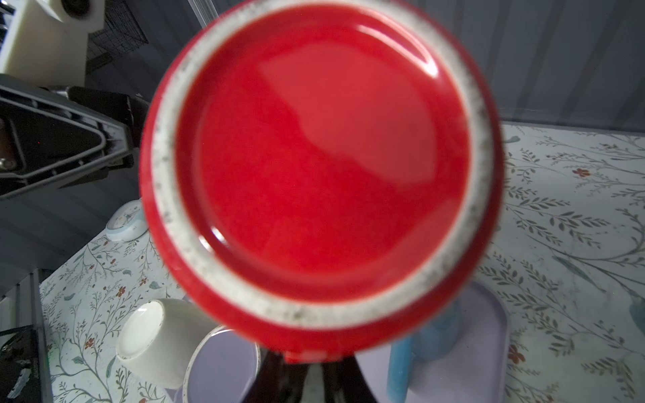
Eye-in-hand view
depth from camera for the spot at pixel (54, 62)
In millimetres, please. 163 mm
Depth comparison between the spot at pixel (566, 320) and the spot at pixel (114, 84): which is farther? the spot at pixel (114, 84)
Depth estimate for the spot at pixel (524, 297), please. In millimetres, please. 234 mm
